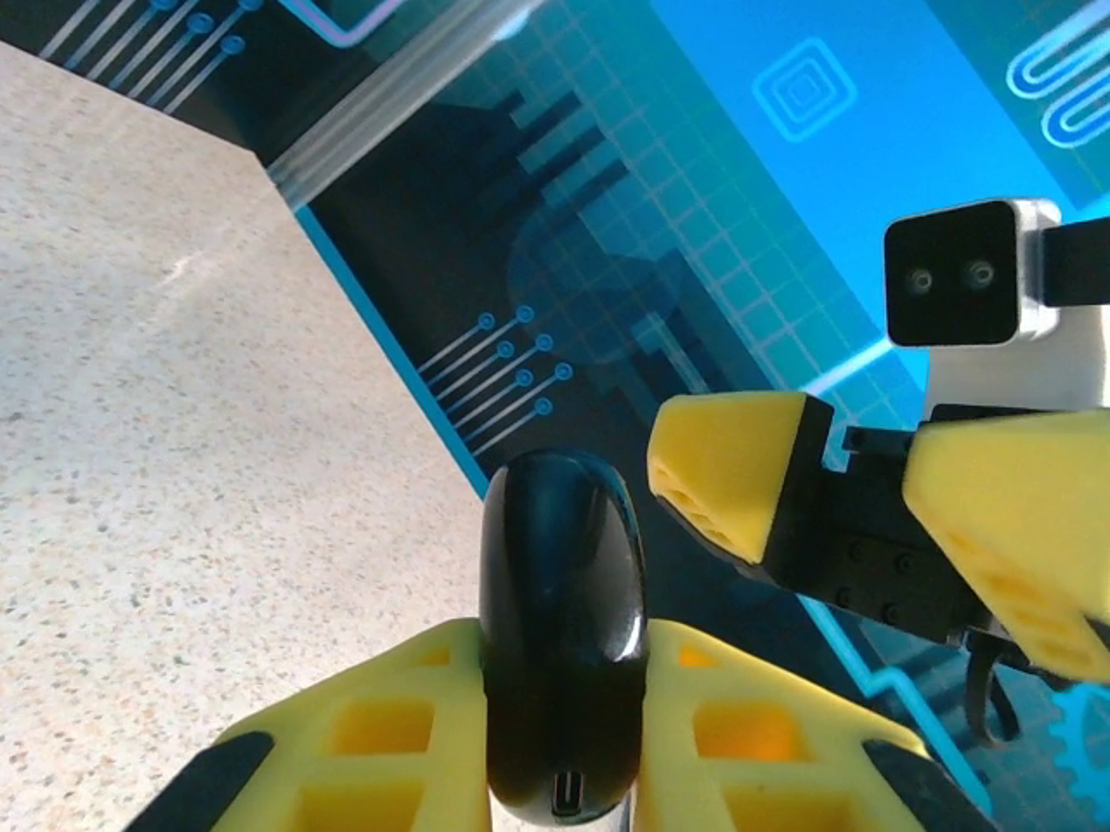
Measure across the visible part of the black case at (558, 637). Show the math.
Physical size ≈ 1.9 cm
Edges: (480, 640), (645, 635)
Size in the image = sqrt((645 - 480)^2 + (640 - 635)^2) = 165 px
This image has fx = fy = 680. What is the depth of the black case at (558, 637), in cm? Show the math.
Distance from the camera = focal length * physical size / size in the image = 680 * 1.9 / 165 = 7.8 cm
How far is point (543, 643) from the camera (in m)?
0.073
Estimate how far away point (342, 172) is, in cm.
74.4
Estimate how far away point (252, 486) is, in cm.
39.8
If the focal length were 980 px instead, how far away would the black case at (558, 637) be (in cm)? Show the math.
Distance from the camera = focal length * physical size / size in the image = 980 * 1.9 / 165 = 11.3 cm
